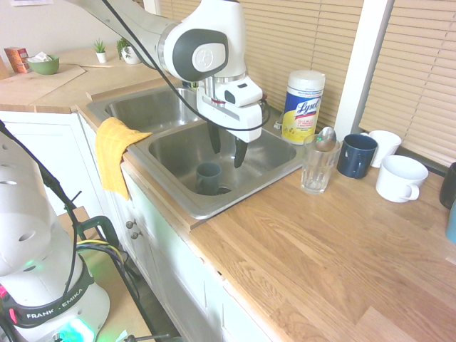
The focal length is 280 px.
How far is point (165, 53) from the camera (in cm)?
46.4
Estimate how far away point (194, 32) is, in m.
0.44
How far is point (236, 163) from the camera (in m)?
0.66
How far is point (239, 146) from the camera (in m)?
0.62
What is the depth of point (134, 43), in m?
0.51
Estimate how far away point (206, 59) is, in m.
0.47
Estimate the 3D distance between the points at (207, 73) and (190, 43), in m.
0.06
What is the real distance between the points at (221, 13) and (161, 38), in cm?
11.1
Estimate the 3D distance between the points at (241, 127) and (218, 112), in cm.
8.1
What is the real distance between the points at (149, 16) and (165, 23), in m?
0.04
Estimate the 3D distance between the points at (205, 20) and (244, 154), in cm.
29.3
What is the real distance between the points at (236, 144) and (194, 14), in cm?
26.5
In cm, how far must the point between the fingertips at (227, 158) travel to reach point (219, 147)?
4.2
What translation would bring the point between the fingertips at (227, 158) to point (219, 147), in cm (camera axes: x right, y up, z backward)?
-2.0, 3.0, -2.1
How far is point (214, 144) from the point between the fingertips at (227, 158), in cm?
4.8
